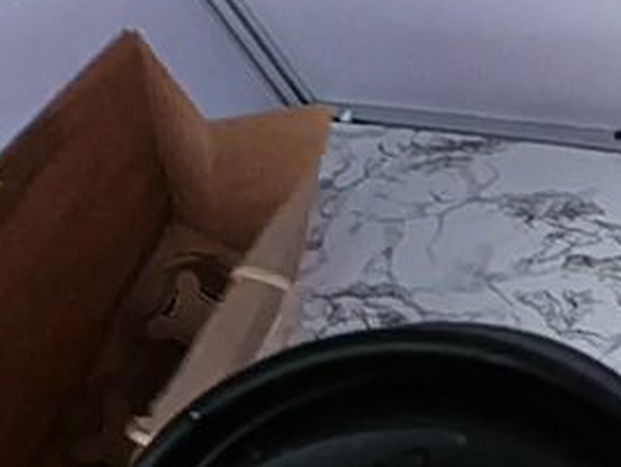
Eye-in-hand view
Who's farther from the camera here, the surface at (345, 405) or the surface at (416, 19)? -> surface at (416, 19)
Quick one: depth of the surface at (412, 276) (mm)? Number only. -> 696
camera to the surface at (571, 68) distance pls
I need it in mm. Number only. -> 665
